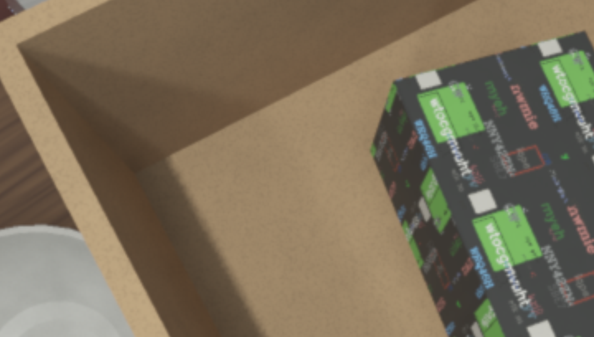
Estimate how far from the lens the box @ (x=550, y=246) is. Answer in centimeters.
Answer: 35.4 centimetres or so.
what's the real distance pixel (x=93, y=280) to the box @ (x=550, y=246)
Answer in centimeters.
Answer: The distance is about 23.5 centimetres.
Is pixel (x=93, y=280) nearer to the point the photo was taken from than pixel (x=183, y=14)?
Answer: no
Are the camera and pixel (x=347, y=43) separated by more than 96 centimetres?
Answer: no
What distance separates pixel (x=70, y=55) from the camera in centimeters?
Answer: About 37.9 centimetres from the camera.
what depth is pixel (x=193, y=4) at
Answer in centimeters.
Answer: It's 38.7 centimetres away.
